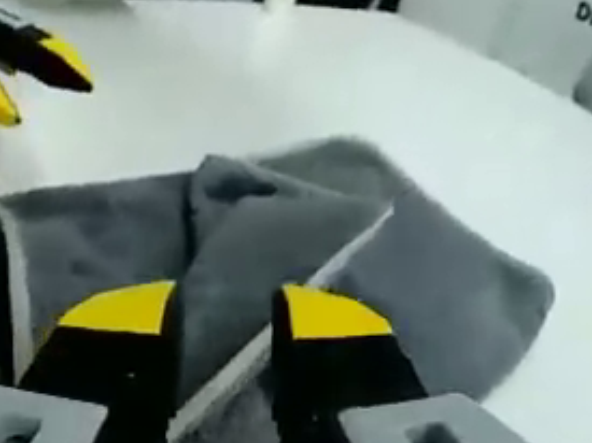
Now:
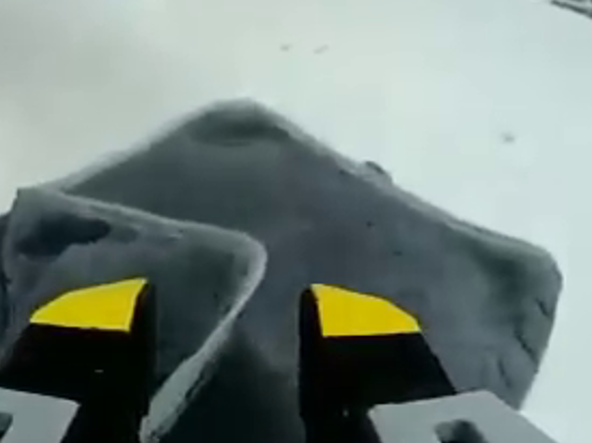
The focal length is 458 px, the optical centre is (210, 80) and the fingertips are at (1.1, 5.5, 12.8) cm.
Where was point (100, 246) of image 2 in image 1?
[276, 199]
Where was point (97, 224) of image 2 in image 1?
[269, 187]
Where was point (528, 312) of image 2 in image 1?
[528, 316]
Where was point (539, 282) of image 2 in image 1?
[538, 294]
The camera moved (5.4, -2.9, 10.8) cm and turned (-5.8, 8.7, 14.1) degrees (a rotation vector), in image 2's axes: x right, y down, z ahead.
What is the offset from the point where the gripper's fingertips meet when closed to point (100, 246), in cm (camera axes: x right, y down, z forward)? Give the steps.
Same point in image 1: (276, 199)
Lens distortion: too large to triangulate
Depth ≈ 17.2 cm
Right of the camera ≈ -4.4 cm
Down from the camera ≈ 6.7 cm
Offset = (right, down, depth) - fingertips = (-4.4, 6.7, 17.2) - (1.1, 5.5, 12.8) = (-5.5, 1.2, 4.4) cm
Between the fingers? no
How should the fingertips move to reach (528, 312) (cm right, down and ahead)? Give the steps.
Same point in image 1: (528, 316)
Lens distortion: too large to triangulate
Depth ≈ 15.0 cm
Right of the camera ≈ 14.4 cm
Down from the camera ≈ 10.5 cm
Offset = (right, down, depth) - fingertips = (14.4, 10.5, 15.0) - (1.1, 5.5, 12.8) = (13.3, 5.0, 2.2) cm
Between the fingers? no
